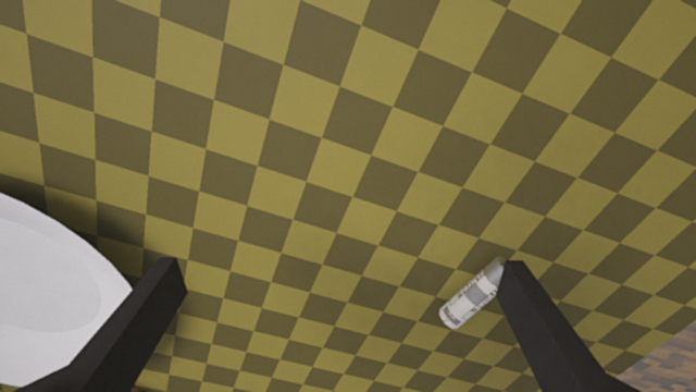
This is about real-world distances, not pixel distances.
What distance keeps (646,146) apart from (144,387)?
0.357m

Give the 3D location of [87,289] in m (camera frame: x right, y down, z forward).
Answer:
(-0.155, 0.055, 0.198)

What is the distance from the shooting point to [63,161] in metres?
0.159

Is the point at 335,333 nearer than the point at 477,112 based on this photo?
No

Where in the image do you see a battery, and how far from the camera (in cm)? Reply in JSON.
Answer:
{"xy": [473, 295], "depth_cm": 18.6}

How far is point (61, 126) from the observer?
0.493 ft

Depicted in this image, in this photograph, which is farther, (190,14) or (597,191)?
(597,191)

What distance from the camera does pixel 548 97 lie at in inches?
5.56

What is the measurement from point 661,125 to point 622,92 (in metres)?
0.027

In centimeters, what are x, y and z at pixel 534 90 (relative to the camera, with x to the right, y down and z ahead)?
(7.8, -4.4, 14.0)

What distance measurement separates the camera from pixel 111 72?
0.138 meters

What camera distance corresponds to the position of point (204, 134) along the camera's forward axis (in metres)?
0.151

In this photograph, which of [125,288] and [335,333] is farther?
[335,333]

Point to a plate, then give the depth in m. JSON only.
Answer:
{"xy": [48, 293], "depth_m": 0.200}

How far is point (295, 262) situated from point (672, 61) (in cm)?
19.3

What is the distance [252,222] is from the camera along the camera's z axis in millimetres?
177

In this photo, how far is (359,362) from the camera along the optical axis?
9.43 inches

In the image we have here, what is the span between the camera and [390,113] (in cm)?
14.6

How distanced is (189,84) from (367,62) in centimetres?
7.5
